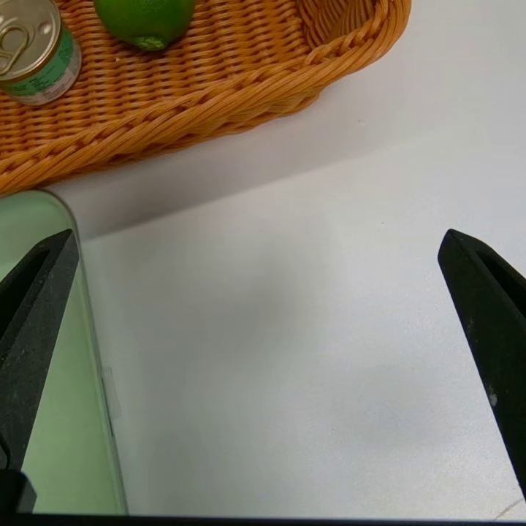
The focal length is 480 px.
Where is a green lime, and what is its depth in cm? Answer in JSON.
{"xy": [148, 23], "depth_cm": 27.6}
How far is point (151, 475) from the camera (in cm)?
27.9
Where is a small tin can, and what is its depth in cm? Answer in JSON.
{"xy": [22, 48], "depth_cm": 29.4}
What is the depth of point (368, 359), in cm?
26.8
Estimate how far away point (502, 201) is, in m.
0.270
